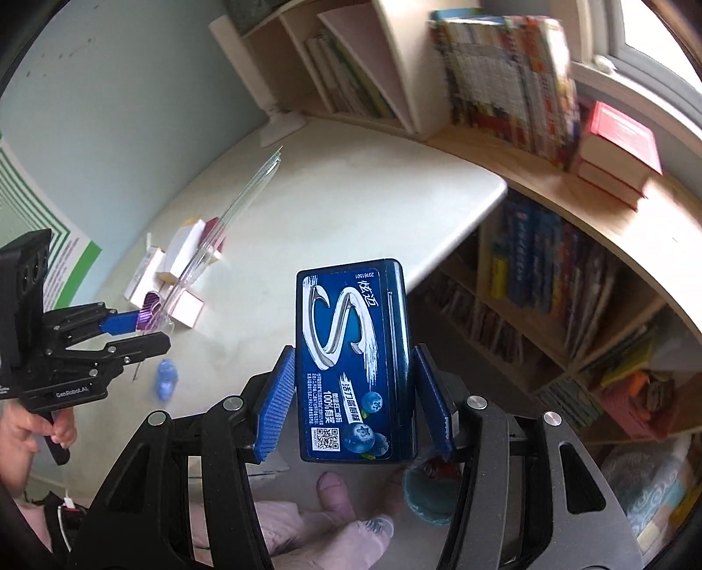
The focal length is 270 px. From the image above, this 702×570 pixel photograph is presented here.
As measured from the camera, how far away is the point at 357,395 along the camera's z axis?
0.329 ft

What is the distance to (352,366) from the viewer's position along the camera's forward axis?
0.346 feet

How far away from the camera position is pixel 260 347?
0.255 m

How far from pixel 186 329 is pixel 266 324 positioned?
0.141m

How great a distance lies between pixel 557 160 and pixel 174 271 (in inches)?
22.01

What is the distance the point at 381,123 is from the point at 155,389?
1.788ft

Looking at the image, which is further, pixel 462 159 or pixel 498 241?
pixel 498 241

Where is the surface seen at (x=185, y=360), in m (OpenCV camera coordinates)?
(-0.213, 0.094, 0.282)

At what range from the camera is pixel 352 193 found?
325mm

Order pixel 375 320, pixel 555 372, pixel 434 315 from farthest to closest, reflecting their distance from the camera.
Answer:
pixel 434 315
pixel 555 372
pixel 375 320

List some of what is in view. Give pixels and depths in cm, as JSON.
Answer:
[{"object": "blue bin", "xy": [428, 498], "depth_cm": 51.5}, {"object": "small blue wrapper", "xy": [166, 379], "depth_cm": 25.0}, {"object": "dark blue gum tin", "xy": [353, 364], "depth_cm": 10.6}]

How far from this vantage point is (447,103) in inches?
12.82

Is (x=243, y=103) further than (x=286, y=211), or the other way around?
(x=243, y=103)

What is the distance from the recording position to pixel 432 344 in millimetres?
920

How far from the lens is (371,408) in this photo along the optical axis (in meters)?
0.097

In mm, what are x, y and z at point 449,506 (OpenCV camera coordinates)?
(254, 593, 505)

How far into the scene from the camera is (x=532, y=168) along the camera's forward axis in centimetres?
26.5

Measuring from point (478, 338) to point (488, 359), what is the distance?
9.2 centimetres
